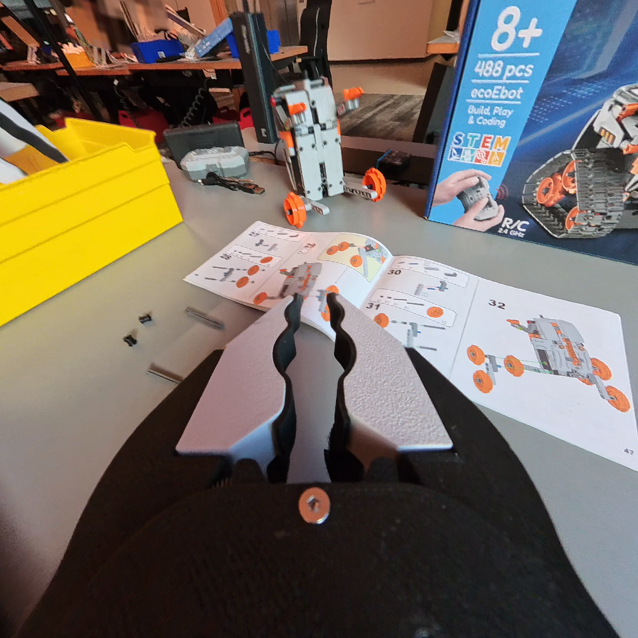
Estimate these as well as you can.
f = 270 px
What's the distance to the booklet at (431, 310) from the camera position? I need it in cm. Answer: Maybe 22.3 centimetres.
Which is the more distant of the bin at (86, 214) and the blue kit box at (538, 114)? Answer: Looks like the bin.
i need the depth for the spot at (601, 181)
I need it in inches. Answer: Close to 8.6 inches.
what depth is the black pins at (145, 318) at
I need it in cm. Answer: Close to 24.4 centimetres.
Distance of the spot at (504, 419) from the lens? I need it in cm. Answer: The spot at (504, 419) sits about 16.7 centimetres away.
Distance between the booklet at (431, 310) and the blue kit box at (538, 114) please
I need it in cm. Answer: Just about 17.6 centimetres.
